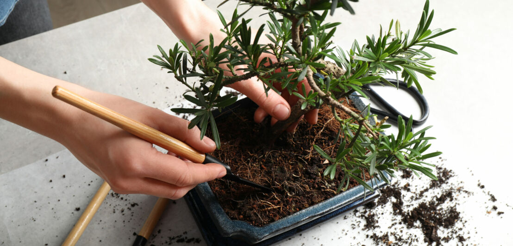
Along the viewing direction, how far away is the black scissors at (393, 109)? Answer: Approx. 46.1 centimetres
